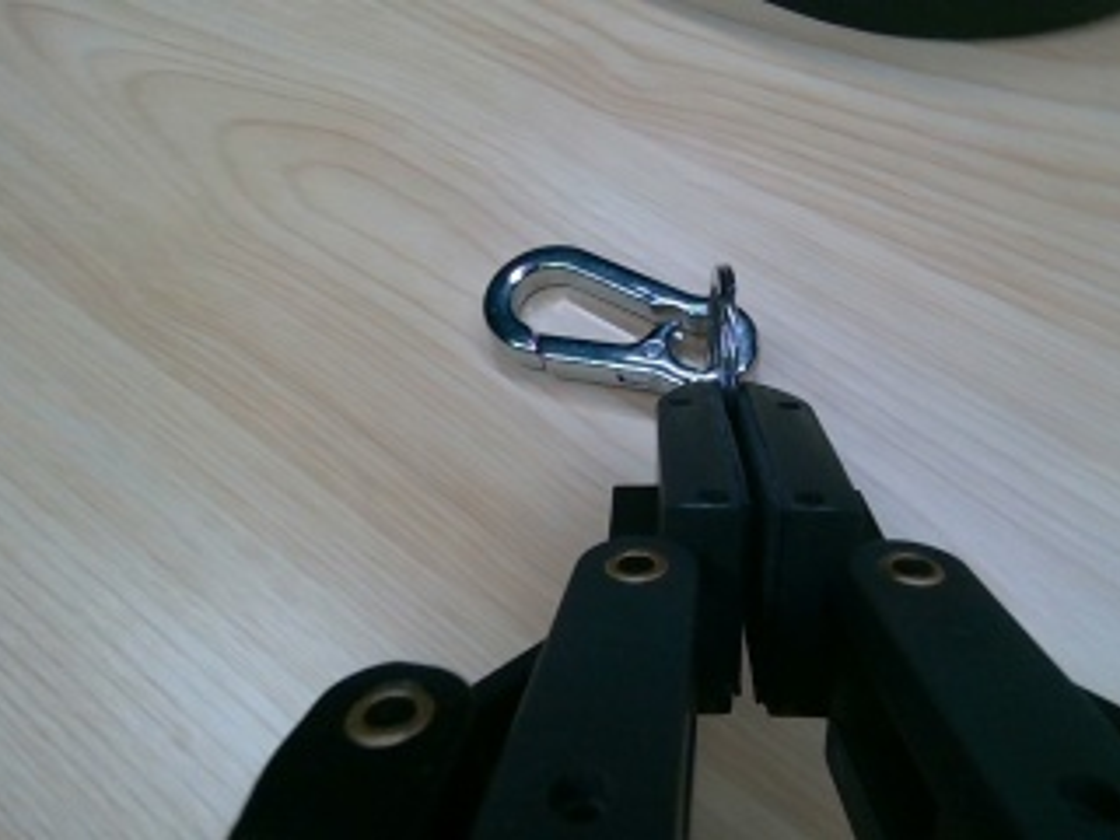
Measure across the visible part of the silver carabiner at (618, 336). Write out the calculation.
True size ≈ 1.9 cm
Endpoints: (612, 382), (627, 271)
Size in the image = √((627 − 612)² + (382 − 271)²) = 112 px
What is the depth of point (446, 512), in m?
0.120
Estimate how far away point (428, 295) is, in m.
0.138
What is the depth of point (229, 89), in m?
0.165
